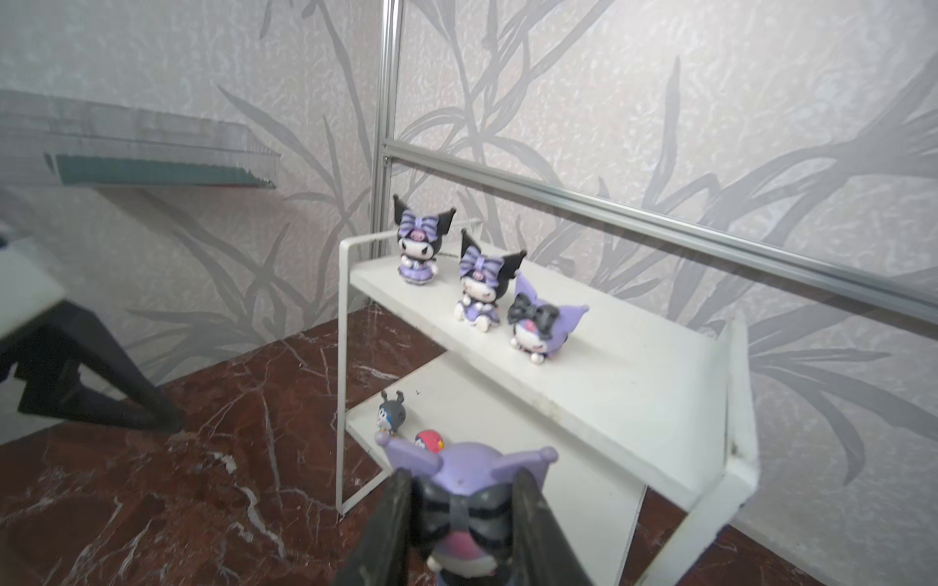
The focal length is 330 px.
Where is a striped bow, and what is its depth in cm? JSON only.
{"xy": [477, 265], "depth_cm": 22.8}
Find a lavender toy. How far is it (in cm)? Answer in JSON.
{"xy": [545, 324], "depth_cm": 19.6}
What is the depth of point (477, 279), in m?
0.231
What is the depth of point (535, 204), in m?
0.639
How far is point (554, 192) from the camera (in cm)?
56.9
